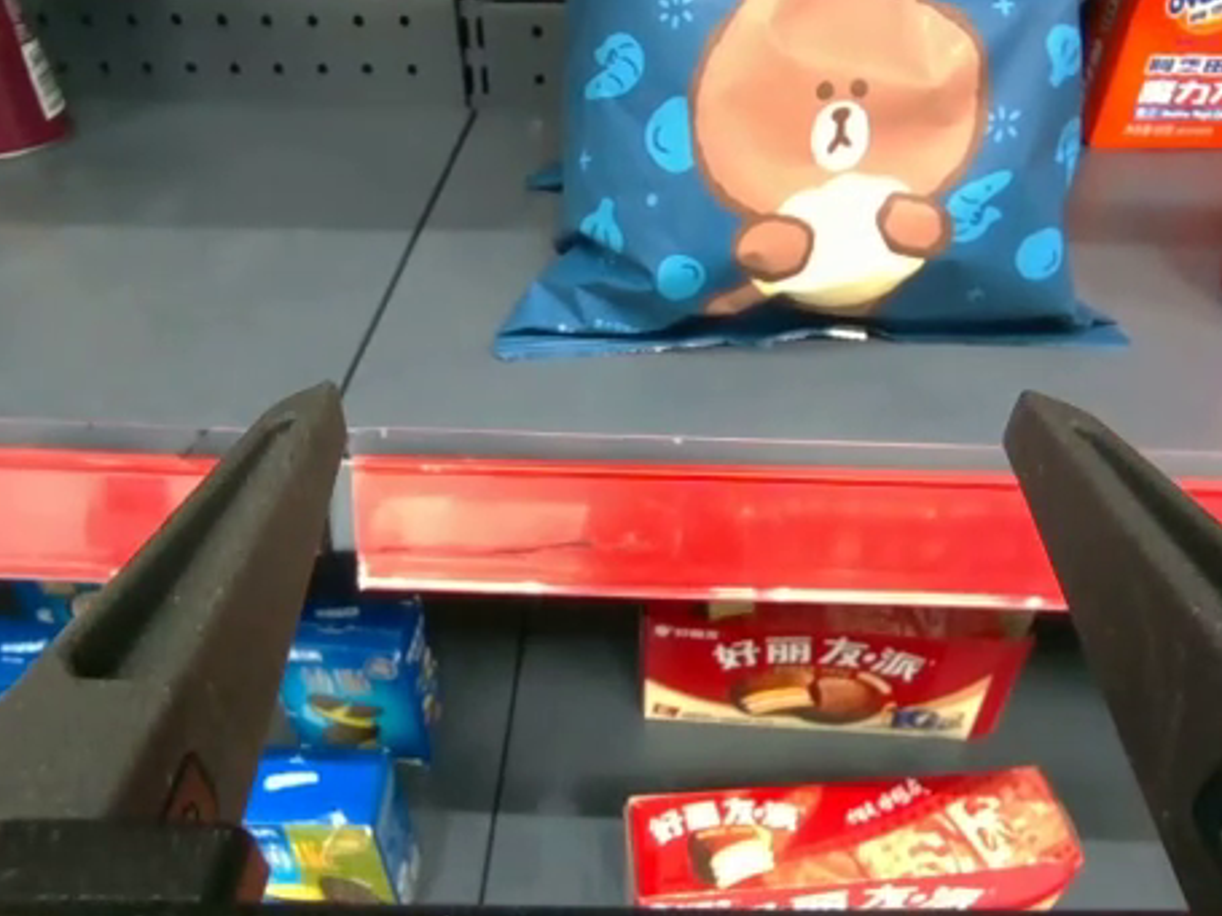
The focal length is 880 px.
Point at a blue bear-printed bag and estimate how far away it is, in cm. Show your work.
Pixel: (823, 138)
Edges: (562, 158), (1078, 158)
Apparent span = 1078 - 562 = 516 px
Actual span ≈ 15.6 cm
Depth = focal length * actual span / apparent span = 880 * 15.6 / 516 = 26.6 cm
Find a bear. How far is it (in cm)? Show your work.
Pixel: (841, 76)
Edges: (694, 138), (981, 138)
Apparent span = 981 - 694 = 287 px
Actual span ≈ 8.2 cm
Depth = focal length * actual span / apparent span = 880 * 8.2 / 287 = 25.1 cm
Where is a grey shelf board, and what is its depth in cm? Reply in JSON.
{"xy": [597, 756], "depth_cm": 56.0}
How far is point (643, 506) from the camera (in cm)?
25.1
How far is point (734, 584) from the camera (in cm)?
25.7
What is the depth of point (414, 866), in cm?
51.0
